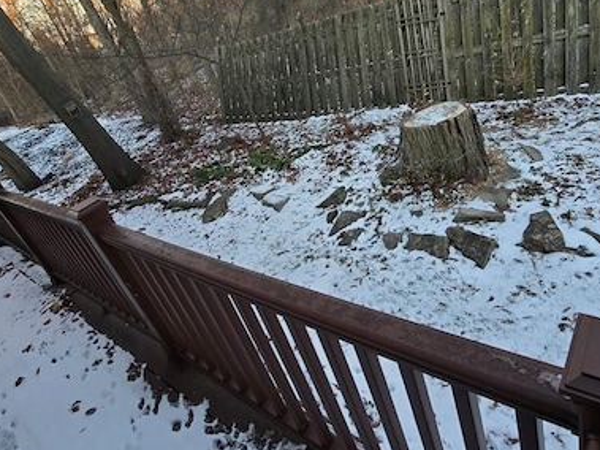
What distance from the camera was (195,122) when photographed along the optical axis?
346 inches

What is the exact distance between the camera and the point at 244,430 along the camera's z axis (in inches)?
89.9

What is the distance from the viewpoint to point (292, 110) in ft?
22.2

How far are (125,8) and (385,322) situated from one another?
43.0 ft

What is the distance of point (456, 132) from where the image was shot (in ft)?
10.4

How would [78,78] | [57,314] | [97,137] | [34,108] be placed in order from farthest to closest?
[34,108], [78,78], [97,137], [57,314]

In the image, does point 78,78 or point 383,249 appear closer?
point 383,249

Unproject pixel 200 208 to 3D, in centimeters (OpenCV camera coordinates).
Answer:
(-119, -23, 486)

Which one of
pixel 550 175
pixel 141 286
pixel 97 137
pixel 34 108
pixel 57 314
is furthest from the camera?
pixel 34 108

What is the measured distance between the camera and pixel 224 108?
781cm

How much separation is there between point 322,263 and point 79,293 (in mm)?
2236

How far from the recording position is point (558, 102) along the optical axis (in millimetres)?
4174

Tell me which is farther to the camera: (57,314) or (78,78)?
(78,78)

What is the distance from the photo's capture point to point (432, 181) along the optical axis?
3.39 m

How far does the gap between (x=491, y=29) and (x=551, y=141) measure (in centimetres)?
177

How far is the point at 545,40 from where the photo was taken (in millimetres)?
4083

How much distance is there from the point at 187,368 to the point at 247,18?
10.5 meters

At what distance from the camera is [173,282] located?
1.99 m

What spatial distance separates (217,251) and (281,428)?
217cm

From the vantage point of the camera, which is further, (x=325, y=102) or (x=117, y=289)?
(x=325, y=102)

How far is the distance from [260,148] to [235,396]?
3992mm

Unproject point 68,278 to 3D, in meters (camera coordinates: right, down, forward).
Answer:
(-2.06, 0.45, 3.71)

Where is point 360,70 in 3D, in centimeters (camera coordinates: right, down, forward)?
(92, -235, 567)
